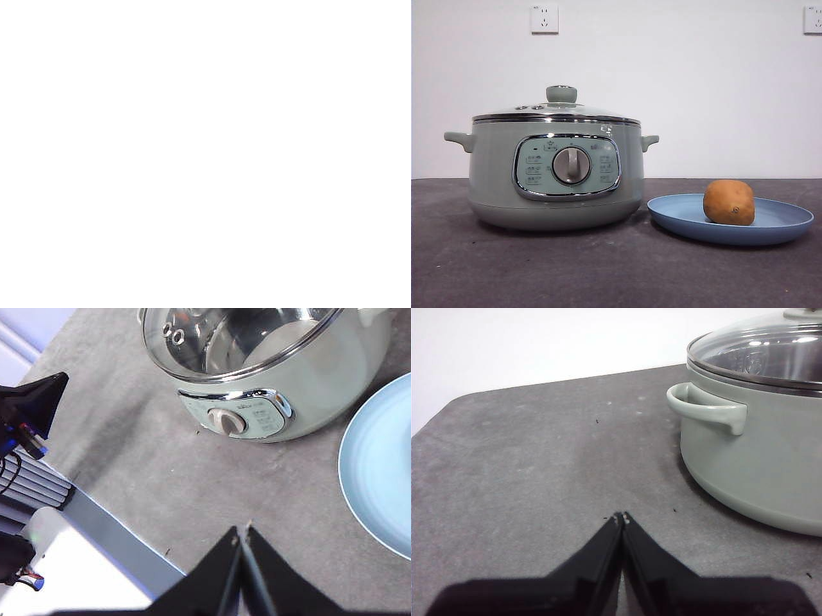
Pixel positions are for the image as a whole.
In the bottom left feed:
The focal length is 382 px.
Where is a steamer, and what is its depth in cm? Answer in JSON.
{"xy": [303, 370], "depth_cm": 33.2}
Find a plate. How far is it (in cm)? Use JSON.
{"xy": [387, 488], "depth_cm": 36.5}
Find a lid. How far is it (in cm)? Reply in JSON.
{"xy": [253, 310], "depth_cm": 47.3}
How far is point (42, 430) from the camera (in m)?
0.470
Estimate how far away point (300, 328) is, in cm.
48.0
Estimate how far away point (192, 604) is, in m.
0.080
